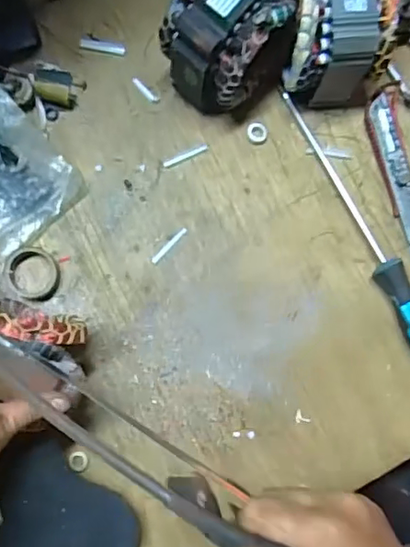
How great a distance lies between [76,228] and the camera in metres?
0.517

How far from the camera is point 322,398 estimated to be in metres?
0.510

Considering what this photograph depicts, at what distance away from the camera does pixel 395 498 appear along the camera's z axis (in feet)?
2.362

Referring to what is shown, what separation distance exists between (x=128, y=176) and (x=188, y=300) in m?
0.128

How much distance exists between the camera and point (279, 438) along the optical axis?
499 mm

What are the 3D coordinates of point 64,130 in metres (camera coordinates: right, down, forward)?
(-0.131, -0.132, 0.529)

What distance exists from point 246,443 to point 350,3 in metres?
0.375

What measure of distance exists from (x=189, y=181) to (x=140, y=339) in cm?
15.6

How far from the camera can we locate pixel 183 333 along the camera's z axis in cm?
51.0

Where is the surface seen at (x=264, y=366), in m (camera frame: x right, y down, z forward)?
(0.055, 0.087, 0.509)

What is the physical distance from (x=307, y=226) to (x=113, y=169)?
19.0cm

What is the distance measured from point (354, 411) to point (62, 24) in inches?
17.93

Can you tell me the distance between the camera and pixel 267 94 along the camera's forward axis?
542mm

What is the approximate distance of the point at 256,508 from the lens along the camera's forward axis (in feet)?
0.929

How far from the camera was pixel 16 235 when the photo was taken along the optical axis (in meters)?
0.501

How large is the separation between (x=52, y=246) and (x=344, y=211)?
0.905 ft

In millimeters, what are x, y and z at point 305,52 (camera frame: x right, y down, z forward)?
(82, -178, 468)

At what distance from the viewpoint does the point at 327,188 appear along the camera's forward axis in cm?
53.5
